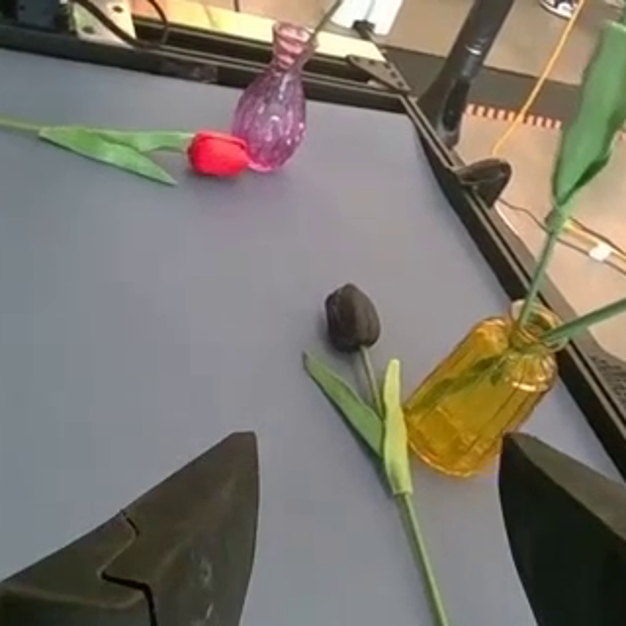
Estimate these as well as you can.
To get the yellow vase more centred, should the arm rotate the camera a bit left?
No
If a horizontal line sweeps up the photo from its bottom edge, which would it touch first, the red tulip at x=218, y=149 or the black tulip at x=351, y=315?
The black tulip
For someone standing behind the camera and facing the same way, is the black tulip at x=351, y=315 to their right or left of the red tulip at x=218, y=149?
Right
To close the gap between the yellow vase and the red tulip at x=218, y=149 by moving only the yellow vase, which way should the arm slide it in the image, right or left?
Left
